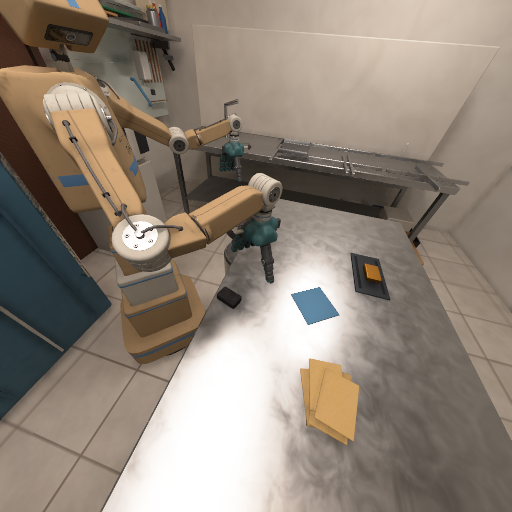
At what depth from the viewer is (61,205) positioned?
5.334 ft

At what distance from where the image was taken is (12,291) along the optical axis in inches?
37.75

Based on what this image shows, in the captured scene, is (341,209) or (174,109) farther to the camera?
(174,109)

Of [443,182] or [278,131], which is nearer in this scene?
[443,182]

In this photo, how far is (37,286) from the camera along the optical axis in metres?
1.054

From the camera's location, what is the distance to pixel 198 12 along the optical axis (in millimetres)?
2040

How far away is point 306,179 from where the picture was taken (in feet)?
9.276

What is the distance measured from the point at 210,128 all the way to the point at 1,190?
0.960m

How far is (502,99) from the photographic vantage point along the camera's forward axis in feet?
6.156

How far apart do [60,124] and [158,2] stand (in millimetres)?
2821

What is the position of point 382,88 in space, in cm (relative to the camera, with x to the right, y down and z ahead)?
(119.2, -157.8, 184.9)

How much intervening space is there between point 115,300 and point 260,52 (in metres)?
2.650

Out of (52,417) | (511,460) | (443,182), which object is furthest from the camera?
(443,182)

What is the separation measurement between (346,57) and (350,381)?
254.7 centimetres

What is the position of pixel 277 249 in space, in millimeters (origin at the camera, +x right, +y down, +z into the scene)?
(101, -31, 927)

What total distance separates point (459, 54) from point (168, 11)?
2.813 metres

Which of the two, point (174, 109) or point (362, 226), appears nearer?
point (362, 226)

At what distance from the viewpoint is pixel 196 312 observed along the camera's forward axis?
137.1 cm

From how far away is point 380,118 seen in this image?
1.989 meters

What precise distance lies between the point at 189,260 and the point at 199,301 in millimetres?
690

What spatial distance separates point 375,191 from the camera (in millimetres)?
2688

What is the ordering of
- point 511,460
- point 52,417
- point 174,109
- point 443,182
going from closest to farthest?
point 511,460, point 52,417, point 443,182, point 174,109

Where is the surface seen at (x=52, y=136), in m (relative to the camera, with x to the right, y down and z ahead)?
(-0.529, -0.311, 0.511)
